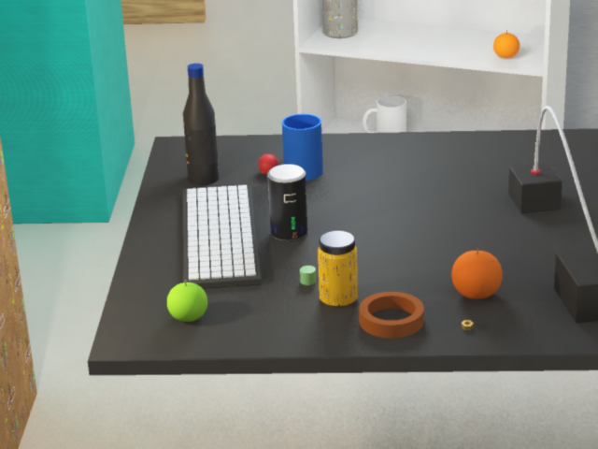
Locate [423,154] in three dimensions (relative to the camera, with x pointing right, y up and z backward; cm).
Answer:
(24.5, 13.7, -283.8)

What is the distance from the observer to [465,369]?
2.21 m

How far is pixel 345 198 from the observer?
2.68 m

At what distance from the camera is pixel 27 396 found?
3.19 meters

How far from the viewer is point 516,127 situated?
3.69m

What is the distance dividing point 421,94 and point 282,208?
52.04 inches

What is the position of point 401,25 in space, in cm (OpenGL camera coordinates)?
(25.9, 50.2, -365.1)

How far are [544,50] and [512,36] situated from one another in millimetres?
115

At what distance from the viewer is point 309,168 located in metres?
2.75

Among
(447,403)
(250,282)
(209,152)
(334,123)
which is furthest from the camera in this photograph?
(334,123)

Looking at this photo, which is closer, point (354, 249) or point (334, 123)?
point (354, 249)

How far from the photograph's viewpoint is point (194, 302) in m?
2.28

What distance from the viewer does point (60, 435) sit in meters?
3.14

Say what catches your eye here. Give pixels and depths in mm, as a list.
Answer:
- keyboard (220, 237): 2534 mm

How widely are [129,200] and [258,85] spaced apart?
90.8cm

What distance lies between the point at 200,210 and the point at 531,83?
1298 mm

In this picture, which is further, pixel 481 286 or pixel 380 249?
pixel 380 249

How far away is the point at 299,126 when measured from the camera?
9.122 feet
